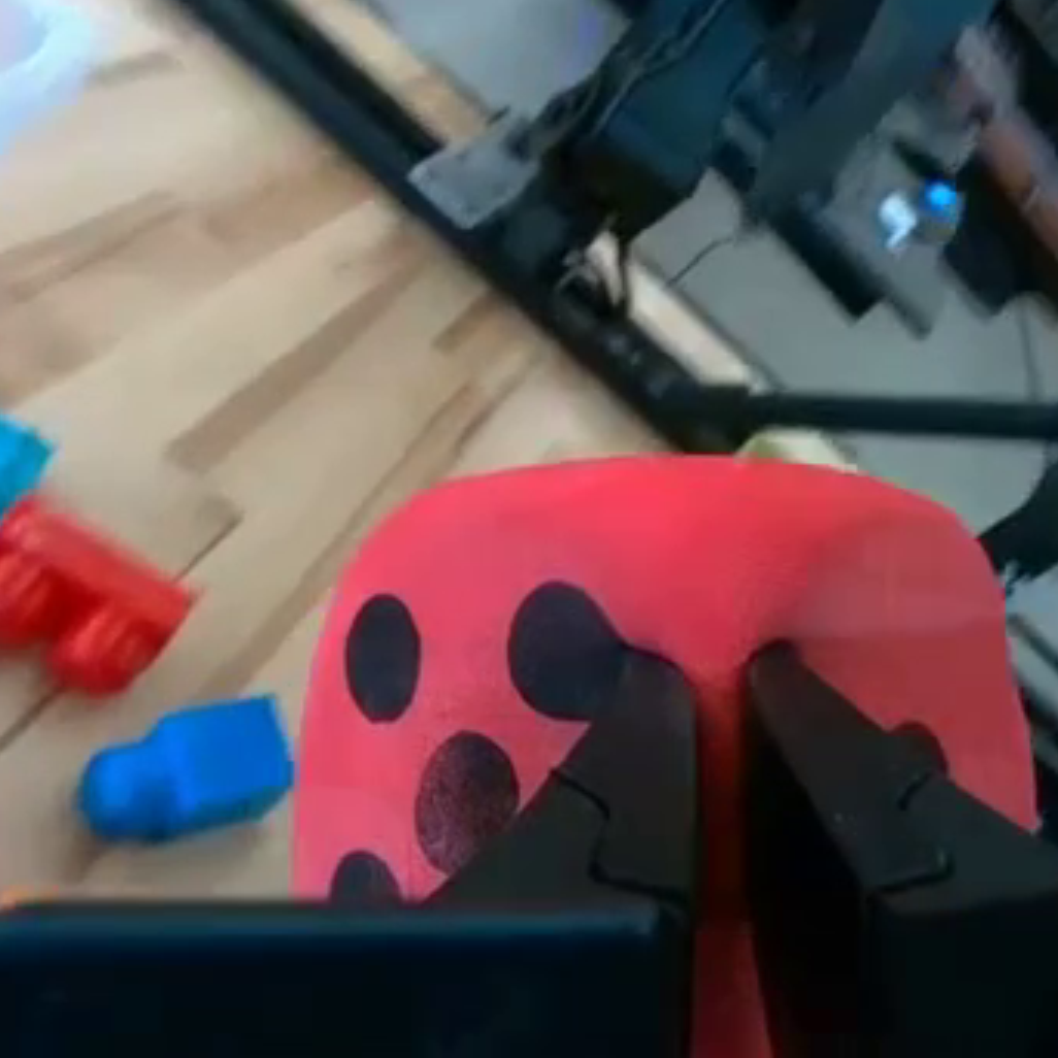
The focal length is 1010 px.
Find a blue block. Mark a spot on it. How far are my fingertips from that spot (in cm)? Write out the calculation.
Where the fingertips would meet: at (711, 686), depth ≈ 11.0 cm
Blue block: at (199, 778), depth ≈ 30.4 cm
Ahead = object depth − fingertip depth = 30.4 − 11.0 = 19.4 cm
Right of the fingertips ≈ -13.8 cm
Down from the fingertips ≈ 6.2 cm
Distance = √(ahead² + right² + down²) = √(19.4² + (-13.8)² + 6.2²) = 24.6 cm
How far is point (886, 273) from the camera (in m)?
1.025
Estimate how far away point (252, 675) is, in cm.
37.0
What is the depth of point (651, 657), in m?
0.102
